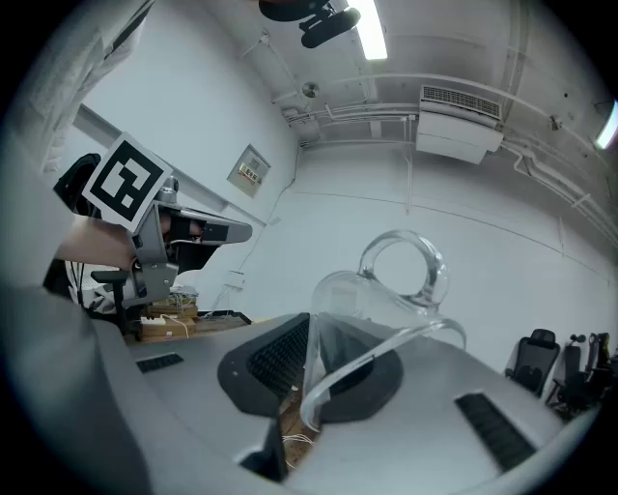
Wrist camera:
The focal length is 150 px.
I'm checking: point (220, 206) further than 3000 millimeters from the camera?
nope

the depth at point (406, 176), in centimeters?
Approximately 148.7 centimeters.

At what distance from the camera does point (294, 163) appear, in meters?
That's 2.223 meters.

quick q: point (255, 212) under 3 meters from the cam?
yep

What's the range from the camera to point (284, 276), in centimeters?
The camera is 180.3 centimeters from point (284, 276).

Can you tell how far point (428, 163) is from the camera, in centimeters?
The camera is 139.2 centimeters from point (428, 163).

